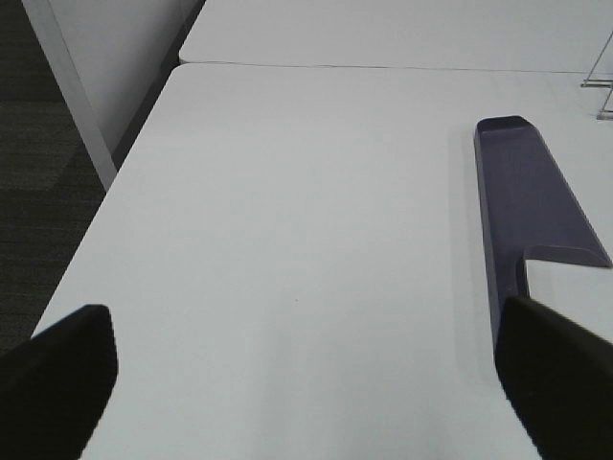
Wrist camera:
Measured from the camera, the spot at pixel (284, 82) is 627 mm away.
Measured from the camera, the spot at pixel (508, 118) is 570 mm away.
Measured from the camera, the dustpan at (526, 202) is 485 mm away.
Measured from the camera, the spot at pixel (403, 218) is 472 mm away.
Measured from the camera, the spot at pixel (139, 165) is 526 mm away.
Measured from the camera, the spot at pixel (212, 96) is 609 mm away.
